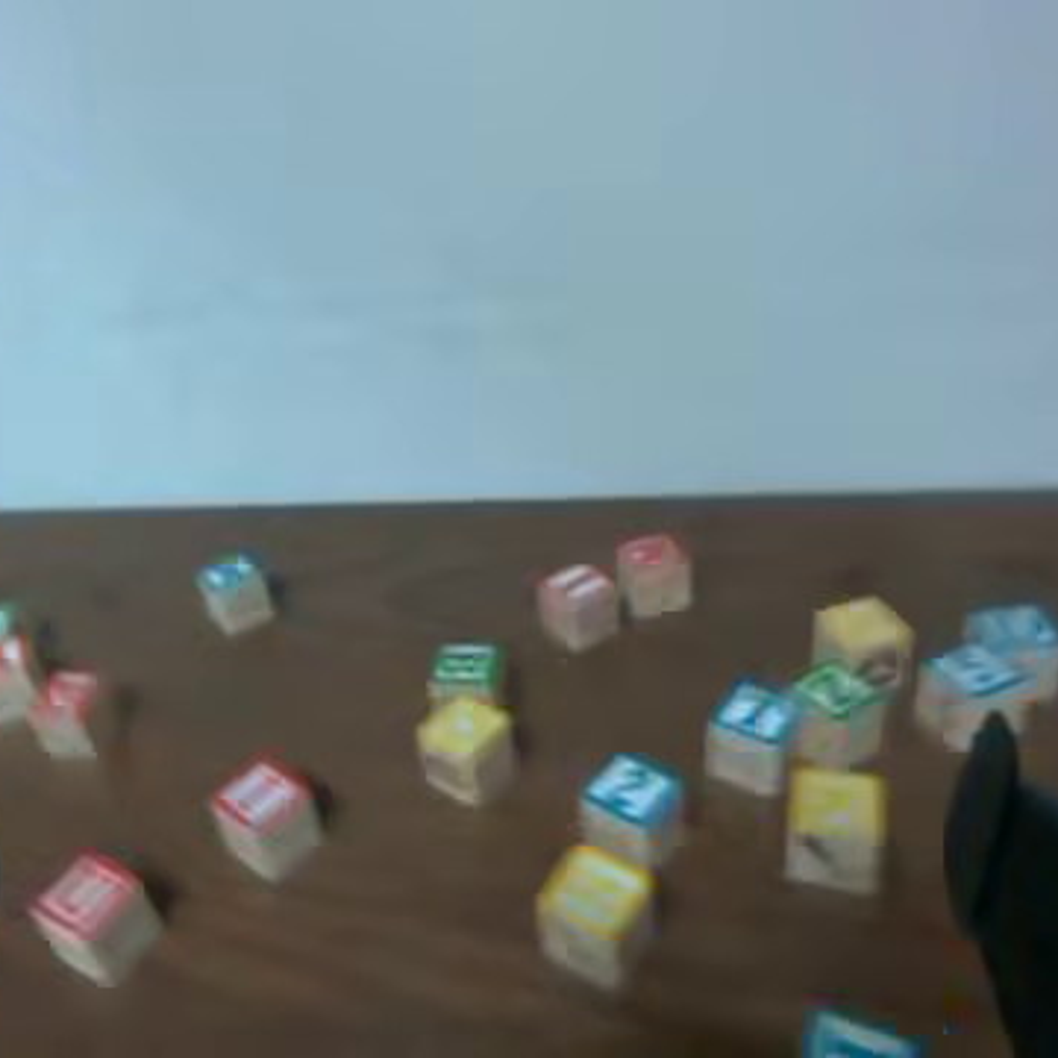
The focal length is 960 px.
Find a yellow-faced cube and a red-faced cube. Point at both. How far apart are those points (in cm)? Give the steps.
Yellow-faced cube: pixel (601, 891), depth ~ 33.2 cm
Red-faced cube: pixel (98, 921), depth ~ 35.4 cm
Gap in the image plane ~ 18.5 cm
Depth gap = 35.4 - 33.2 = 2.2 cm
Total distance = sqrt(gap in the image plane**2 + depth gap**2) = sqrt(18.5**2 + 2.2**2) = 18.6 cm
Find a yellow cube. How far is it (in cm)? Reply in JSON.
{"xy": [862, 633], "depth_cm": 42.8}
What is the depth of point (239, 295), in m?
0.601
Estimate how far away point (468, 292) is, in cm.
57.1
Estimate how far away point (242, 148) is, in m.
0.553
